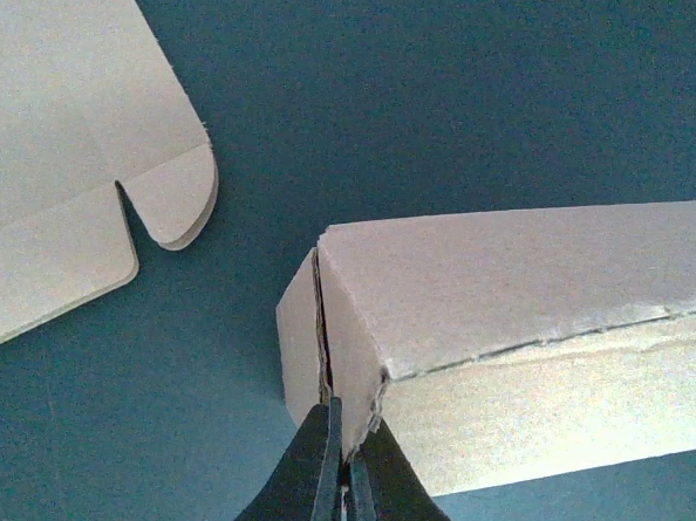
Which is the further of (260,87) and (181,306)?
(260,87)

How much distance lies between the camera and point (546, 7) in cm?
36.5

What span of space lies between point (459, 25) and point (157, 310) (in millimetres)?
293

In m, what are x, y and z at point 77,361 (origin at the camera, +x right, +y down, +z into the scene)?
(-0.152, 0.057, 0.253)

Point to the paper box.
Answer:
[516,290]

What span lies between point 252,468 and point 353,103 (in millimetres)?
242

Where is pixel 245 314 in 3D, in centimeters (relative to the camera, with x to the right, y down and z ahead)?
(-6.2, 3.3, 27.7)

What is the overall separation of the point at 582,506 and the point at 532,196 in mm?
215

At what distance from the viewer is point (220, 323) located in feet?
0.896

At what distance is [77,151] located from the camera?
265 mm

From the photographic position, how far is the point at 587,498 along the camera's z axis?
306 millimetres

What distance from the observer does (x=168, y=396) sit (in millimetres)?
260

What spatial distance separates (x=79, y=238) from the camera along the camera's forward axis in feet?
0.844

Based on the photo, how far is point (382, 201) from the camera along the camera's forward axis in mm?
308

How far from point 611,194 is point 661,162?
0.058 meters

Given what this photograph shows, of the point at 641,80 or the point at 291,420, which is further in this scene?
the point at 641,80

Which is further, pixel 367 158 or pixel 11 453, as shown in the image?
pixel 367 158

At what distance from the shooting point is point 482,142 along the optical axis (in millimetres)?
332
